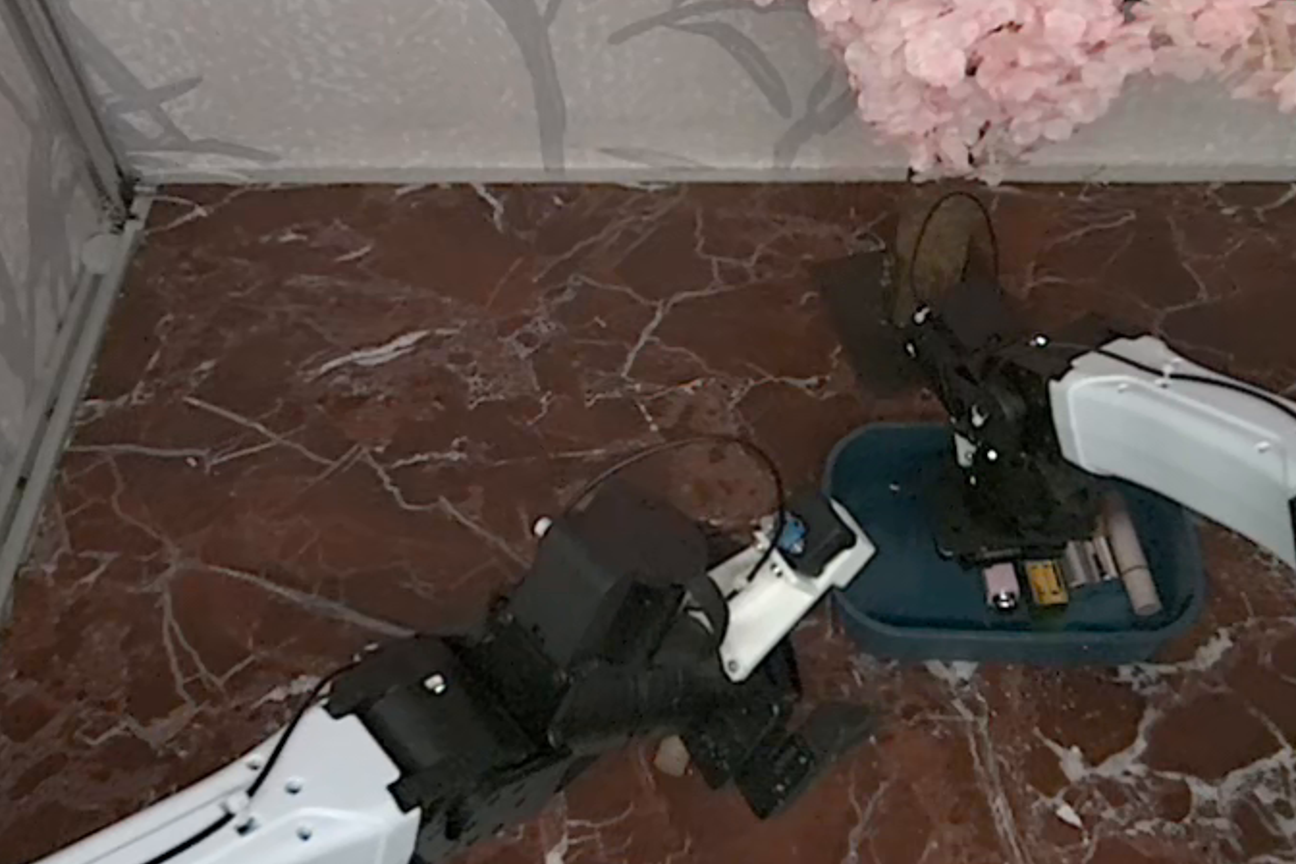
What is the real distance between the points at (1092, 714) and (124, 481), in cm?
70.6
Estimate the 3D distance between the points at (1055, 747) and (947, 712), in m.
0.071
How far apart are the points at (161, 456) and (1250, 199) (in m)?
0.910
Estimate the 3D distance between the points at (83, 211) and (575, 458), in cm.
52.4
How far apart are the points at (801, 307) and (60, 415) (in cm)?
59.2
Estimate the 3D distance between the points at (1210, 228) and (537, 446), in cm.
59.7
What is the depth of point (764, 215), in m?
1.216
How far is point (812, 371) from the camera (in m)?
1.104
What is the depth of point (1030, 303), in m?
1.142
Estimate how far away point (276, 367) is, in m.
1.113
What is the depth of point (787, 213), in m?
1.214
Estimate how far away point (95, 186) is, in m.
1.239
